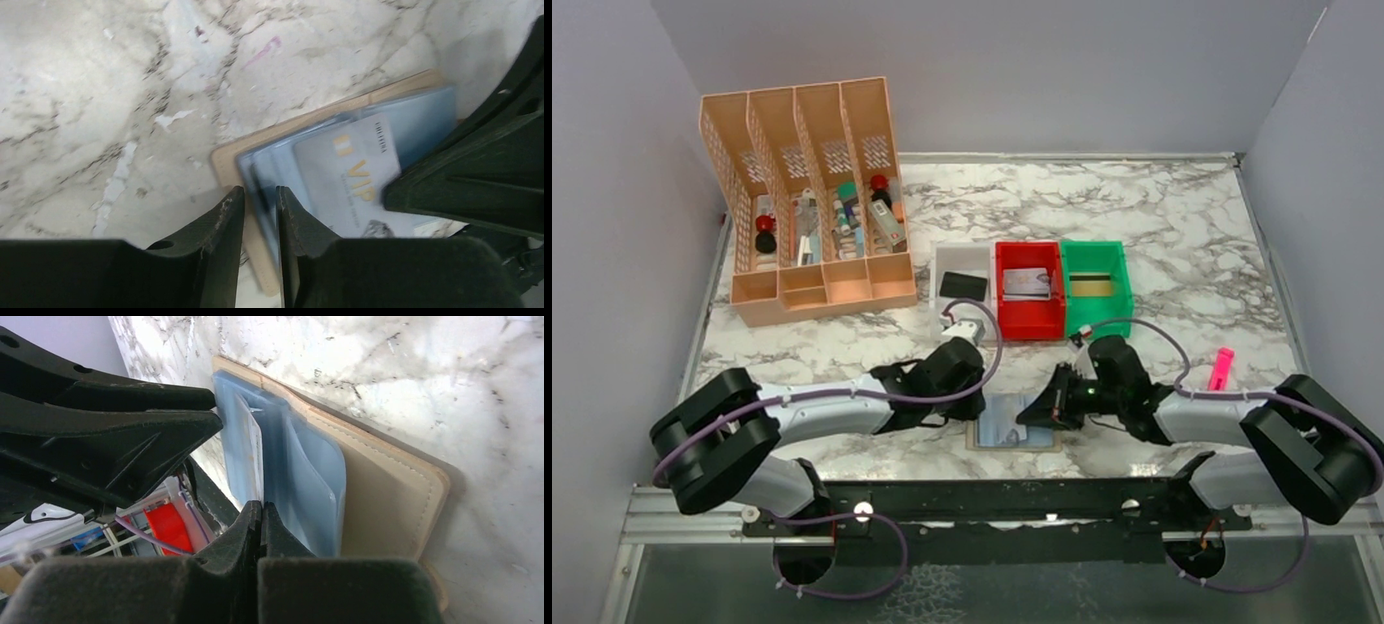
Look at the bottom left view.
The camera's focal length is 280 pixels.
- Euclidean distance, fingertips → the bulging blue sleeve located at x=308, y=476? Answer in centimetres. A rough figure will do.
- 4 centimetres.
